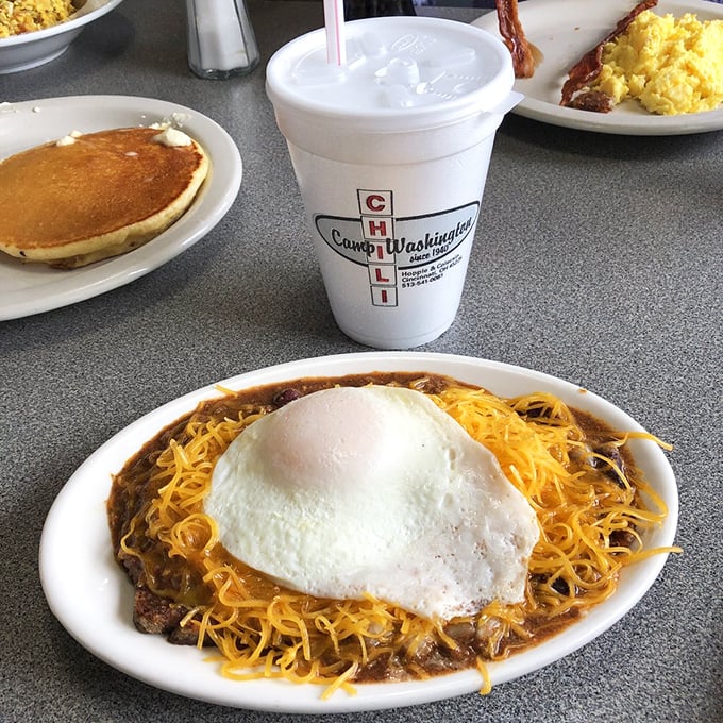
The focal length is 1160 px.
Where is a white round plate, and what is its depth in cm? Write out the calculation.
Pixel: (188, 666)
Endpoints: (45, 591), (672, 495)
Size in pixels = sqrt((672 - 45)^2 + (591 - 495)^2) = 634 px
Real size: about 23.1 cm
Depth = focal length * real size / size in pixels = 1160 * 23.1 / 634 = 42.3 cm
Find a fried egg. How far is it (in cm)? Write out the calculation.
Pixel: (373, 504)
Endpoints: (217, 463), (533, 545)
Size in pixels = sqrt((533 - 217)^2 + (545 - 463)^2) = 326 px
Real size: about 12.0 cm
Depth = focal length * real size / size in pixels = 1160 * 12.0 / 326 = 42.7 cm
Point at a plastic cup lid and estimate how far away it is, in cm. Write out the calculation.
Pixel: (394, 74)
Endpoints: (267, 79), (511, 70)
Size in pixels = sqrt((511 - 267)^2 + (79 - 70)^2) = 244 px
Real size: about 10.0 cm
Depth = focal length * real size / size in pixels = 1160 * 10.0 / 244 = 47.5 cm
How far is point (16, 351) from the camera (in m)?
0.582
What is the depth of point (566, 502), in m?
0.443
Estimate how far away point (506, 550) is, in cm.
42.0
